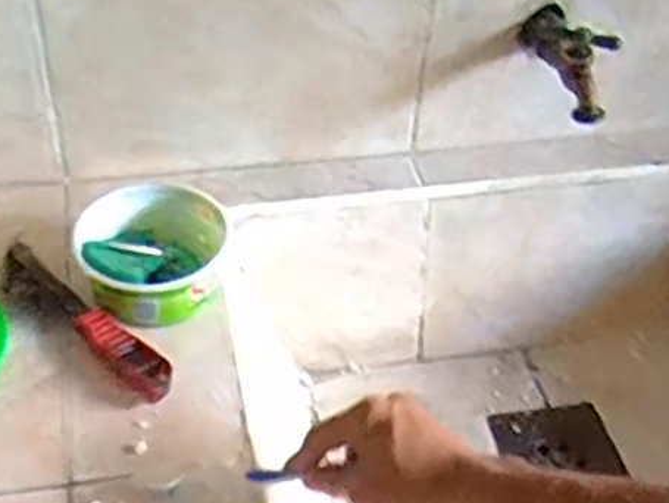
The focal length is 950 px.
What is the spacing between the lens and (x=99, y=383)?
66.4 cm

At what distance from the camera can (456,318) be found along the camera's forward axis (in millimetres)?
927

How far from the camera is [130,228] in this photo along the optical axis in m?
0.741

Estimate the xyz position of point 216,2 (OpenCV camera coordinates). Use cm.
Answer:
(-9.0, -19.1, 73.1)

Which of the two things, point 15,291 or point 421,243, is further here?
point 421,243

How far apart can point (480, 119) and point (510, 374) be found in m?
0.251

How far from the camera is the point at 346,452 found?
1.904 feet

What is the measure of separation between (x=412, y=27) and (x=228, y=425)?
0.362 m

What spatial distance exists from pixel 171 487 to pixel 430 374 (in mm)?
369

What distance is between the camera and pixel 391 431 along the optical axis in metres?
0.532

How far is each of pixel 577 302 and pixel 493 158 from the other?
0.572 feet

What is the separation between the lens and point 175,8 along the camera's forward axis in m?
0.727

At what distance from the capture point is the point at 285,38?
2.522 ft

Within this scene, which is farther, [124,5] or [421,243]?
[421,243]

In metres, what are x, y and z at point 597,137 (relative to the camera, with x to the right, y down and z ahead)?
(0.255, -0.110, 0.924)

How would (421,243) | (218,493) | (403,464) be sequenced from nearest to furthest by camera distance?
(403,464) → (218,493) → (421,243)

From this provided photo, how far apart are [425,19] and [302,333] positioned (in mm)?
305

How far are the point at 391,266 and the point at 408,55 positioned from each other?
194mm

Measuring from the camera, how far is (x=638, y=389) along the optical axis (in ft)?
3.067

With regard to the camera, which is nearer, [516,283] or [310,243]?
[310,243]

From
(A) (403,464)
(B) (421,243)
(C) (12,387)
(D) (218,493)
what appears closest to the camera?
(A) (403,464)

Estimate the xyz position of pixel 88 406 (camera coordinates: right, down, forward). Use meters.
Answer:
(-0.168, 0.106, 0.650)

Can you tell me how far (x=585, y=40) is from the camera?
745mm
